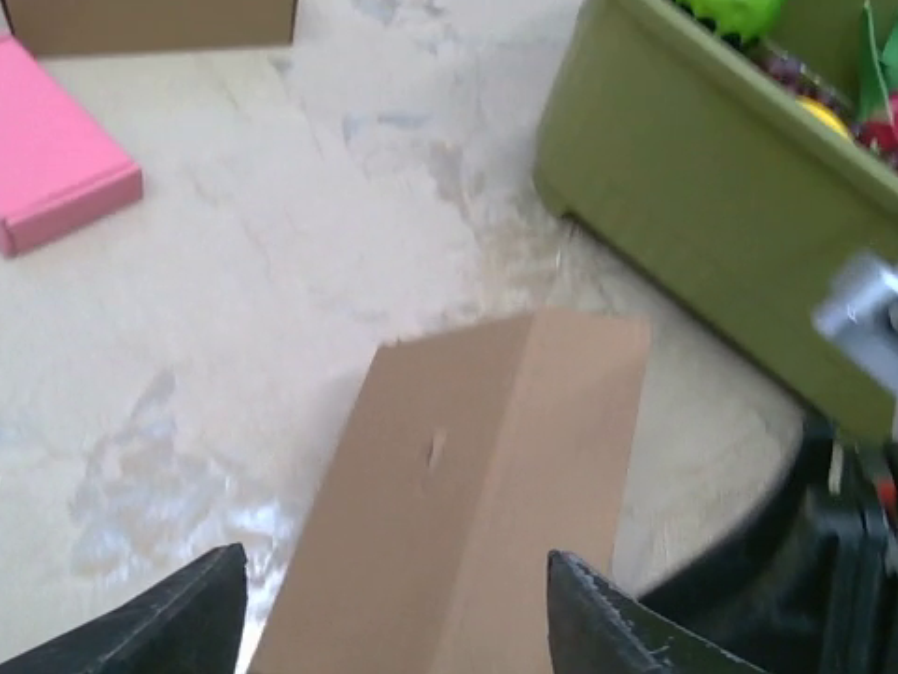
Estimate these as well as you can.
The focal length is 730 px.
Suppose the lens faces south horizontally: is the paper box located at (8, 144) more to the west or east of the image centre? East
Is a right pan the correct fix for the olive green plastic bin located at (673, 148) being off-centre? Yes
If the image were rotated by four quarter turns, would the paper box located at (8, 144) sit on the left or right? Left
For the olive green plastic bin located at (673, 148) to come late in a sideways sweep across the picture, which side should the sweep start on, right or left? Left
